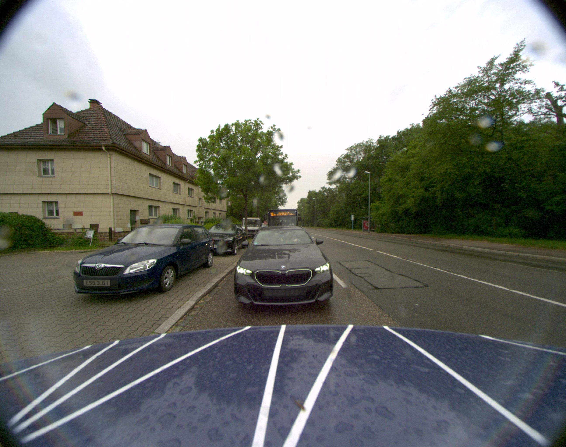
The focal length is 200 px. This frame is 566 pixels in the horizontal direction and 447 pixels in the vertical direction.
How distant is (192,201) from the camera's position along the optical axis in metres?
24.6

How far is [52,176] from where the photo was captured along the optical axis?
43.3ft

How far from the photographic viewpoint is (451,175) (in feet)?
46.7

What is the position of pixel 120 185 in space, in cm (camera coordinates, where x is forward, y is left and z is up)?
(1328, 1092, 266)

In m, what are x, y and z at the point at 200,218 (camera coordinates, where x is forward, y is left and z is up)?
(27.89, 11.79, 1.03)

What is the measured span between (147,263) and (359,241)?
1552 cm

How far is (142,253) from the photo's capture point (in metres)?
4.36

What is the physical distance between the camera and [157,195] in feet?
57.1

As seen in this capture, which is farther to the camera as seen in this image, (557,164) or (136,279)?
(557,164)

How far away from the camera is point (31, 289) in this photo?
189 inches

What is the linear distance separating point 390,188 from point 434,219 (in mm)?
7786

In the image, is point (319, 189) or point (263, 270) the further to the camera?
point (319, 189)

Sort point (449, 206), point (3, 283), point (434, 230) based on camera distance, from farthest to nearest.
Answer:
point (434, 230) → point (449, 206) → point (3, 283)

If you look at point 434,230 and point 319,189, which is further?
point 319,189

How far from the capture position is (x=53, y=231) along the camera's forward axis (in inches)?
504

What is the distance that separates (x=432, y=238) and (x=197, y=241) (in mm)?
23366

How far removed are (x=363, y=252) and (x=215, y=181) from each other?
10533 millimetres

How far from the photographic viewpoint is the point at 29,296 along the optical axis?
4.32m

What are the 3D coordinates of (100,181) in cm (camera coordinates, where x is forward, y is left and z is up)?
(1269, 1169, 279)

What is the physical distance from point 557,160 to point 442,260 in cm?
1108

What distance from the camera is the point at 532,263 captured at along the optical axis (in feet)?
27.4

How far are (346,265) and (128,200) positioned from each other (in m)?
15.4

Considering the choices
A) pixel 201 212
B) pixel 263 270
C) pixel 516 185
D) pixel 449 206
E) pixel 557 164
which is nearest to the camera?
pixel 263 270
